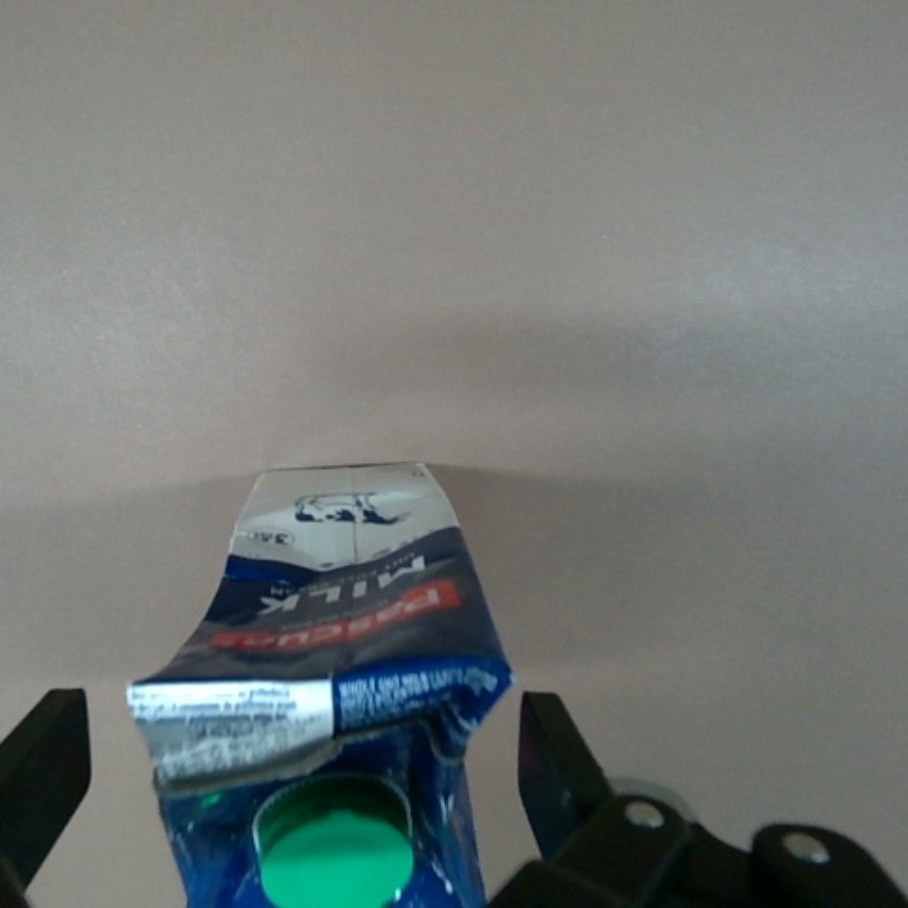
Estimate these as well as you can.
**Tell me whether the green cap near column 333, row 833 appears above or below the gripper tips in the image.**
below

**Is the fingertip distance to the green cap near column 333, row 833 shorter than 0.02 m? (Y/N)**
N

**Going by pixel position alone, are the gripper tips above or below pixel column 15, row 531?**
below

